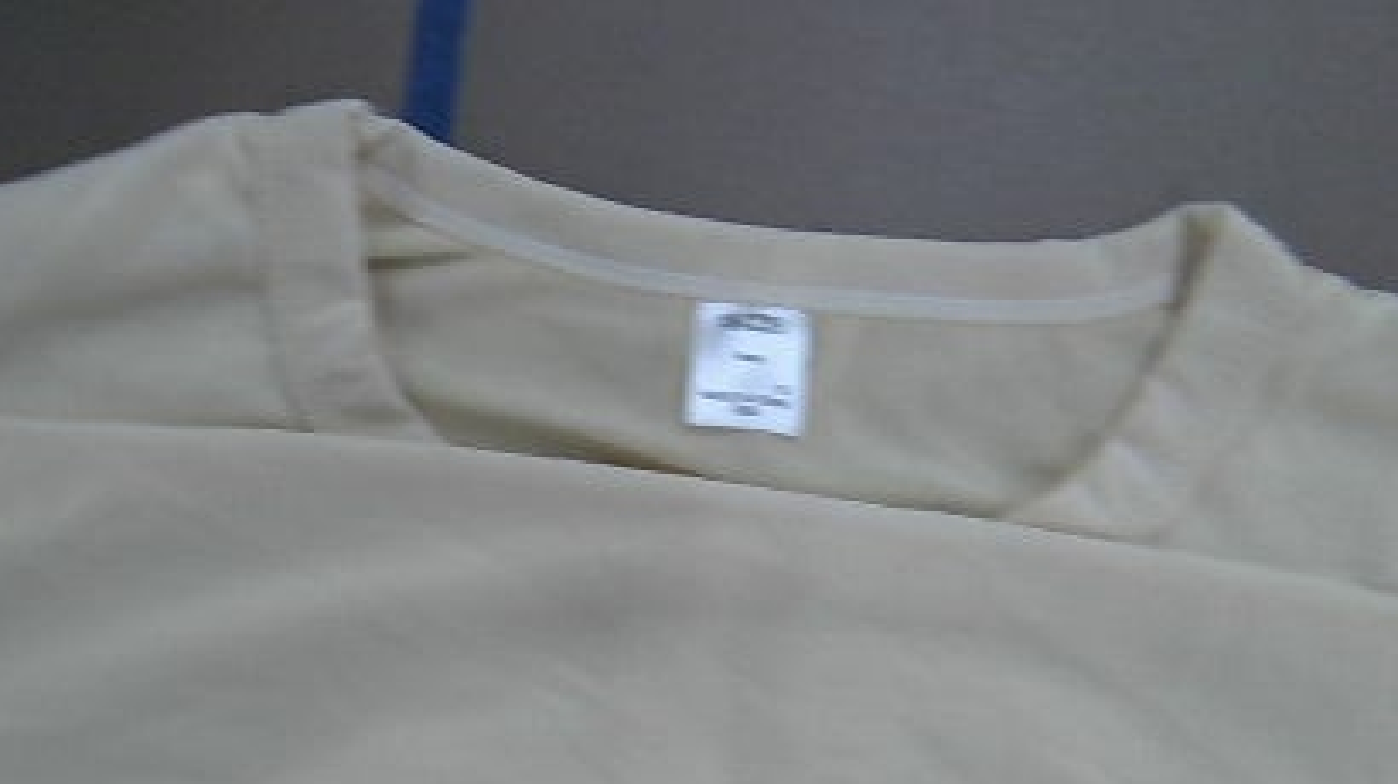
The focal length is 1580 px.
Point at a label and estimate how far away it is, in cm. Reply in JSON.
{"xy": [751, 349], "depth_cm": 29.3}
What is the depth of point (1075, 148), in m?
0.303
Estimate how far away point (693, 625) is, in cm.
28.2
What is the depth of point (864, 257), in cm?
29.7
